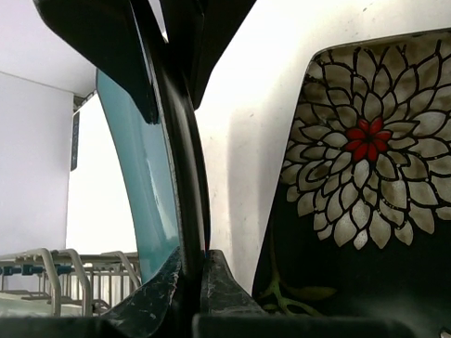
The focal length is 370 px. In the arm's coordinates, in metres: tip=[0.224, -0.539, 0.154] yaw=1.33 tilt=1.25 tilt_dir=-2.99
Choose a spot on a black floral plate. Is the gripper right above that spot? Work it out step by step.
Black floral plate: pixel (393, 216)
Spot straight below the gripper: (357, 266)
Gap right in the image ~ 0.026 m
Gap up in the image ~ 0.029 m
Image right, in the arm's axes = (cos(yaw), sin(yaw)) = (cos(1.33), sin(1.33)) = (0.238, 0.971)
Image up, in the arm's axes = (-sin(yaw), cos(yaw)) = (-0.971, 0.238)
Move = gap right * image right + gap up * image up = 0.026 * (0.238, 0.971) + 0.029 * (-0.971, 0.238) = (-0.022, 0.032) m
Target = tip + move = (0.224, -0.539) + (-0.022, 0.032) = (0.202, -0.507) m
Length of the move = sqrt((-0.022)**2 + 0.032**2) = 0.039 m
Lined up (within 0.02 m)? 0.039 >= 0.02, so no
